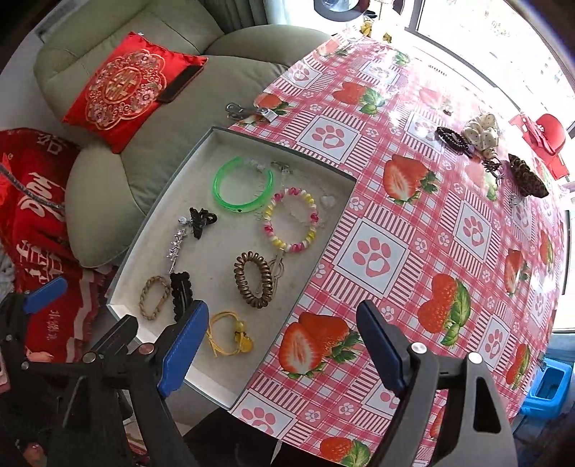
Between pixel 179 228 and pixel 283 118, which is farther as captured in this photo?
pixel 283 118

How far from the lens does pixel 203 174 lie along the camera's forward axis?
285 millimetres

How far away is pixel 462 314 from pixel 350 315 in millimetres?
164

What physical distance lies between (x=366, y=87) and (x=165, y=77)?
23.37 inches

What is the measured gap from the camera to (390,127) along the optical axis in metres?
0.28

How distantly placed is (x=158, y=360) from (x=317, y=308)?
0.19 metres

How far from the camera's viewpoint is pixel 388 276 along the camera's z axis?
233mm

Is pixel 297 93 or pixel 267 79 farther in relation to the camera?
pixel 267 79

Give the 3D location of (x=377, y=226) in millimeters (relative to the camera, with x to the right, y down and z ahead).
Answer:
(115, -22, 248)

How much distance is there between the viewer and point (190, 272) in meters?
0.25

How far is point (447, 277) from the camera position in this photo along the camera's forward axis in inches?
8.78

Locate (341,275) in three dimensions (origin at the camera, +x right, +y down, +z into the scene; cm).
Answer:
(6.8, 3.5, 24.0)

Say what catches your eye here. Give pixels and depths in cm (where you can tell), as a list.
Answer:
- black bead bracelet (451, 138)
- brown spiral hair tie (253, 278)
- black snap clip (180, 293): 24.0 cm
- brown clip (527, 176)
- white scrunchie (483, 135)
- green bangle (243, 187)

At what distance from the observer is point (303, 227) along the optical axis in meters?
0.25

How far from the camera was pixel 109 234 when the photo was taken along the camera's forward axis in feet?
1.33

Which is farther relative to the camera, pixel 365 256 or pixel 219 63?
pixel 219 63

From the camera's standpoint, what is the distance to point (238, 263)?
0.763ft

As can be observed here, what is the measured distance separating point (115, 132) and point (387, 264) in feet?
2.48
